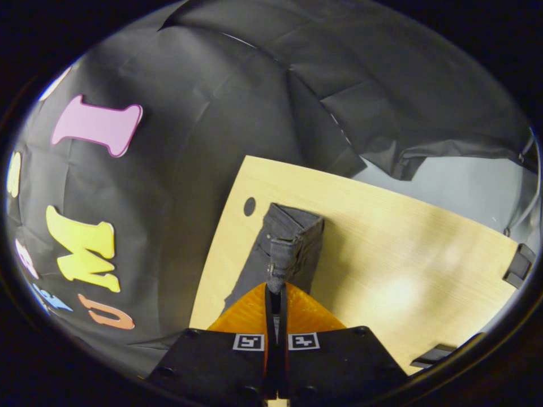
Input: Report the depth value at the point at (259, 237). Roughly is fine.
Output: Around 0.40 m.
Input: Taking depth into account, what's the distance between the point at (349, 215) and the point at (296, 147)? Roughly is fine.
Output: Around 0.44 m.
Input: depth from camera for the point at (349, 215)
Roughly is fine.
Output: Around 0.27 m.
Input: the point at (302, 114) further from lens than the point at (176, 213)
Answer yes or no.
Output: Yes.
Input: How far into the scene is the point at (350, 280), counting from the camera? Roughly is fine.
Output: Around 0.23 m.
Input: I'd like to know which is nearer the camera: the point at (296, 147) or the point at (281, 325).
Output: The point at (281, 325).
